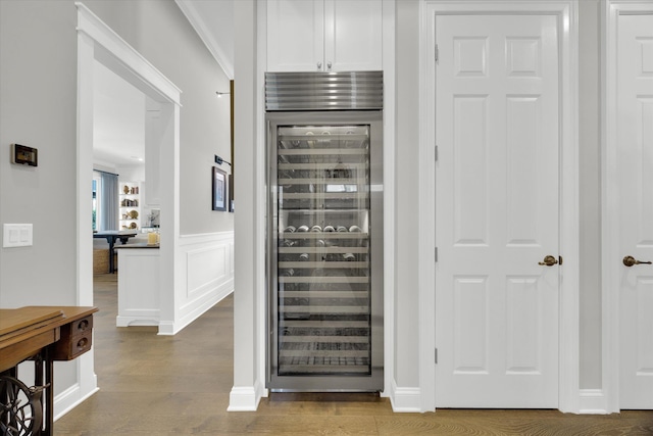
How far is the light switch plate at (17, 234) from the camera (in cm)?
178.0
